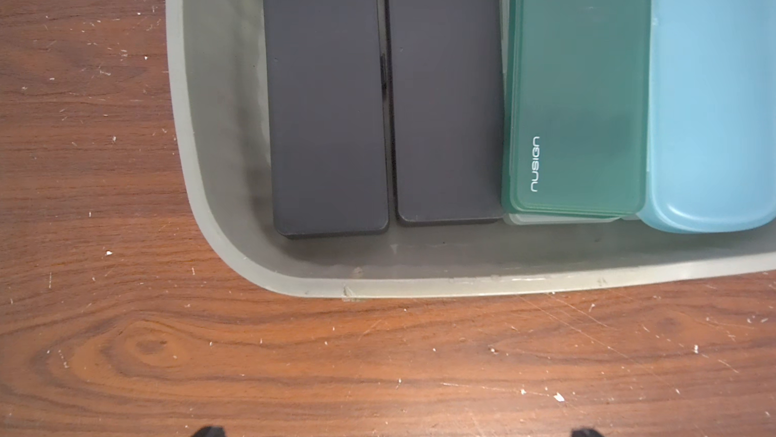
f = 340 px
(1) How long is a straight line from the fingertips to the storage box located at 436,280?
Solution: roughly 8.4cm
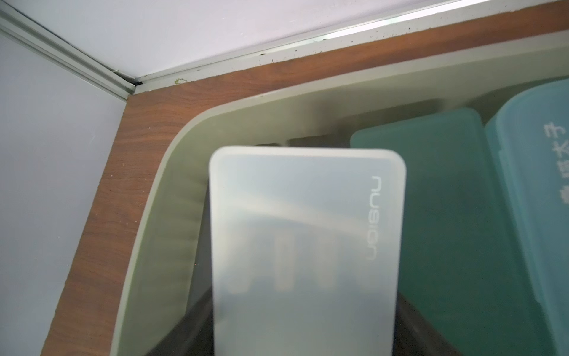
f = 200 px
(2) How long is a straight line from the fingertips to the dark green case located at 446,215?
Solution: roughly 8.7cm
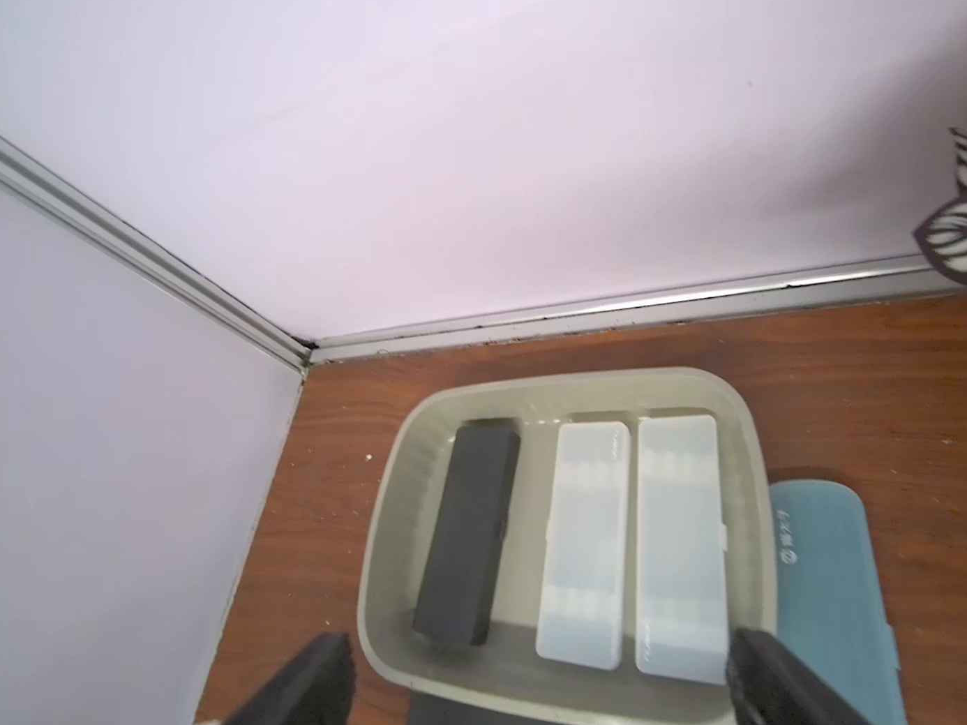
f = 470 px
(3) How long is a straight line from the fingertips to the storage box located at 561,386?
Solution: roughly 35.8cm
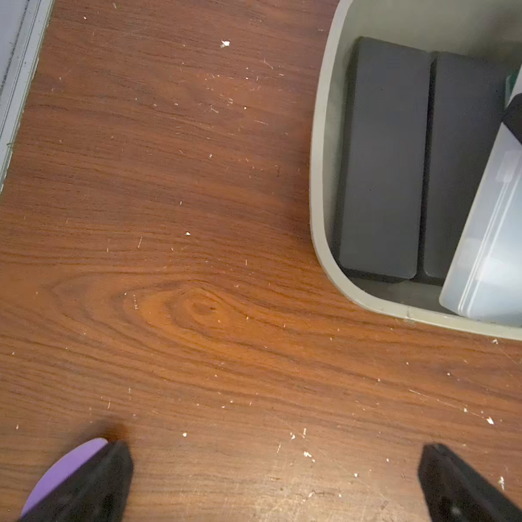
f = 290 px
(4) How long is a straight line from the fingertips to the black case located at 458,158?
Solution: roughly 27.1cm
